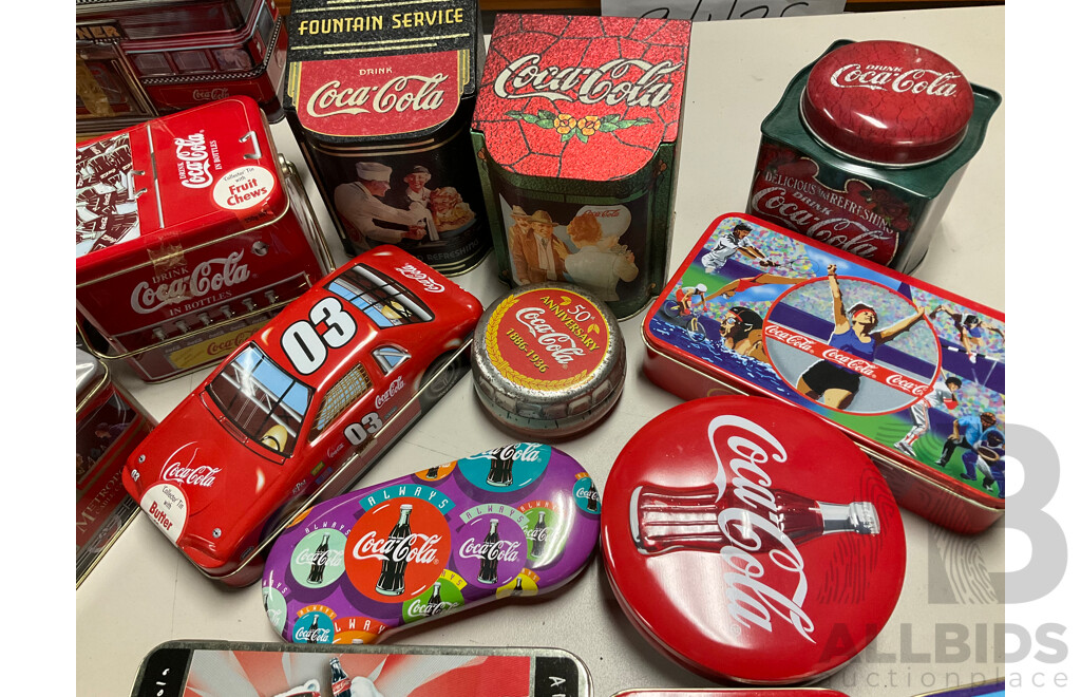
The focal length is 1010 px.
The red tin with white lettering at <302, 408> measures 85mm across.
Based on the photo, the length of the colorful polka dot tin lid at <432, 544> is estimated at 162mm.
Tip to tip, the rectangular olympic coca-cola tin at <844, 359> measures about 180mm.
